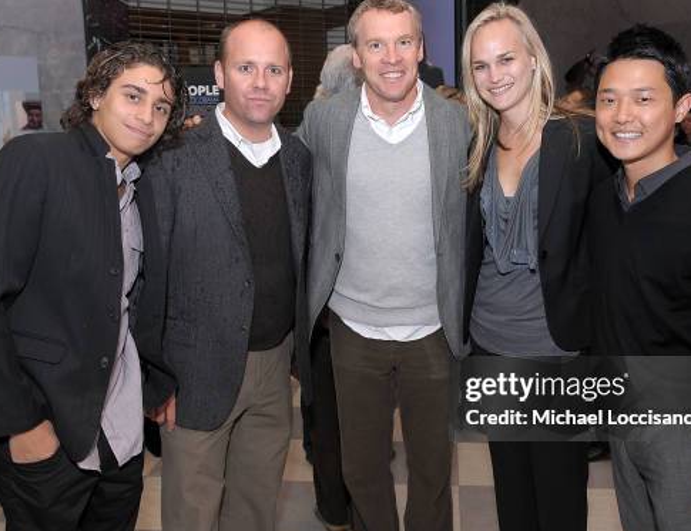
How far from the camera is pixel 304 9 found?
781cm

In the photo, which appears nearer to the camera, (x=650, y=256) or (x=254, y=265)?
(x=650, y=256)

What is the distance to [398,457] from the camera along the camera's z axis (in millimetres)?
3983

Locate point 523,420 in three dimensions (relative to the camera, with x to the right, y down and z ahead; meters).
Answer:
(0.50, 0.43, 2.15)

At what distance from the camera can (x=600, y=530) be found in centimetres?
315

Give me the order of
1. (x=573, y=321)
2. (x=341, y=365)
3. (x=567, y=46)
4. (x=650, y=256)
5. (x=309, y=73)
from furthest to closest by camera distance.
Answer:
(x=567, y=46) → (x=309, y=73) → (x=341, y=365) → (x=573, y=321) → (x=650, y=256)

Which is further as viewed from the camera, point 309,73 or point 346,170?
point 309,73

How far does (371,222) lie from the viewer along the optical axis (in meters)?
2.28

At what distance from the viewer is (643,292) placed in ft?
5.55

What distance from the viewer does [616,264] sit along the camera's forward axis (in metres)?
1.76

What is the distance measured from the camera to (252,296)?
213cm

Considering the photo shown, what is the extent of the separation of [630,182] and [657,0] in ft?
28.7

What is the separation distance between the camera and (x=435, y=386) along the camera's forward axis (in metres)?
2.36

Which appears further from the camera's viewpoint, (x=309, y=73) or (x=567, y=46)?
(x=567, y=46)

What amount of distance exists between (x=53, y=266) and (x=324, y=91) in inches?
64.8

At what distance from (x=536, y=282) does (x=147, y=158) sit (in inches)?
42.6

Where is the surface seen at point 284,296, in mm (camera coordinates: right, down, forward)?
(-175, 90, 2238)

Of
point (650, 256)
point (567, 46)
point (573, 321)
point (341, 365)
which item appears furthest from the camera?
point (567, 46)

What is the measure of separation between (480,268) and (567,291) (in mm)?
269

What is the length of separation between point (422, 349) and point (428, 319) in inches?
3.8

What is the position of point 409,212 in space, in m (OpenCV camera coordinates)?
(0.19, -0.15, 2.26)

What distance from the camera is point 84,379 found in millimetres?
1823

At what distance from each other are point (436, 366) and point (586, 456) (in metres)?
0.50
